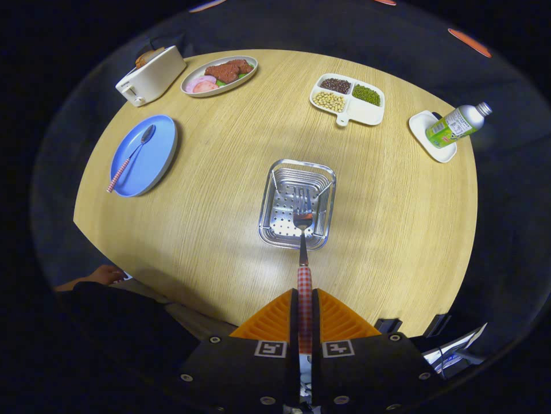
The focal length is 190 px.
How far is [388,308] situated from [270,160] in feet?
1.239

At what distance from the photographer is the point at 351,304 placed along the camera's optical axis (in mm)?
265

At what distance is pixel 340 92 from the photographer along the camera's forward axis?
0.307m

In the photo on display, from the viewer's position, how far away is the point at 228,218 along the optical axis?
0.994 ft

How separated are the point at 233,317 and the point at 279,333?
269 millimetres

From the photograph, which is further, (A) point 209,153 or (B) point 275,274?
(A) point 209,153

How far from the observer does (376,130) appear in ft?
0.980

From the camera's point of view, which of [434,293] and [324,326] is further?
[434,293]

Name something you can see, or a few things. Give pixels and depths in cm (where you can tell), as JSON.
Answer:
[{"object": "bottle", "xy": [457, 125]}, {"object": "fork", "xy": [303, 241]}, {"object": "blue plate", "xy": [154, 161], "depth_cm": 32.3}, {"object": "metal cutlery holder", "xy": [278, 224], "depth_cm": 28.4}, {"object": "spoon", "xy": [130, 158]}, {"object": "white toaster", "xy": [150, 76]}]

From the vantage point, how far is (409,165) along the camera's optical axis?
0.284 metres

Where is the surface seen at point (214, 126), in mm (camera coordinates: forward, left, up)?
(330, 126, 181)

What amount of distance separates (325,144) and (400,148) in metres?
0.153

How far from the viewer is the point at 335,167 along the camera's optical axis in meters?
0.296

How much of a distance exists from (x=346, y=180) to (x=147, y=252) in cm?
41.5

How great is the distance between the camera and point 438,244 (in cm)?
25.7

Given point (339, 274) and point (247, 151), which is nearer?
point (339, 274)

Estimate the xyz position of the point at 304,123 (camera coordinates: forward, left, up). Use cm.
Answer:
(31.2, -4.8, 17.7)

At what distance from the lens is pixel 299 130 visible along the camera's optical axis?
31.1cm
